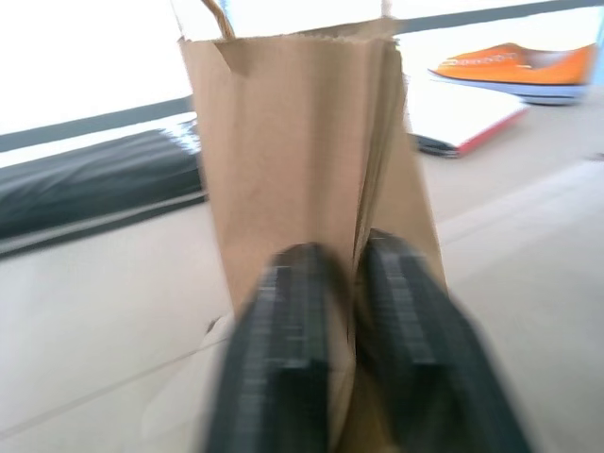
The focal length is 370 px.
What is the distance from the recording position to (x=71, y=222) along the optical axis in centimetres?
36.2

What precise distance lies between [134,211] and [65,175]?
9.0cm

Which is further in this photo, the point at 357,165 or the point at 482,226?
the point at 482,226

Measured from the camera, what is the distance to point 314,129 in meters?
0.085

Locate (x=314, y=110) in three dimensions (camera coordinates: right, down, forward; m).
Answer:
(0.003, -0.026, 0.083)

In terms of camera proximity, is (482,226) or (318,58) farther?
(482,226)

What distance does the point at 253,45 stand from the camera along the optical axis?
9.0 centimetres

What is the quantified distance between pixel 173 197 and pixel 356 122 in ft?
1.125

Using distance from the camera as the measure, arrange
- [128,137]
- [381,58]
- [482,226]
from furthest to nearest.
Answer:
[128,137], [482,226], [381,58]

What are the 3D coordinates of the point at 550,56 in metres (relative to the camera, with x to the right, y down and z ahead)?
(0.388, -0.268, 0.579)

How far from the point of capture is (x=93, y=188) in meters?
0.377

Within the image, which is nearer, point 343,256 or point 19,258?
point 343,256

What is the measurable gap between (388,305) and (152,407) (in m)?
0.172

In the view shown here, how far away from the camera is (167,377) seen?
0.202m

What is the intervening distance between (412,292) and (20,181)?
0.458 meters

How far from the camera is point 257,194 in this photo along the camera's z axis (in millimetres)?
112

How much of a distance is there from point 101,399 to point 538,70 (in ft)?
2.230

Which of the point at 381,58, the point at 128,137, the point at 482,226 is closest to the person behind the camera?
the point at 381,58

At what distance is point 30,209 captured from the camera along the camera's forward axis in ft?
1.176

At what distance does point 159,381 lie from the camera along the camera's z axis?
20.1cm

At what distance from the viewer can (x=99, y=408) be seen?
0.630ft

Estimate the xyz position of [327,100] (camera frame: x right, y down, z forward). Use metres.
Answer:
(0.005, -0.027, 0.079)
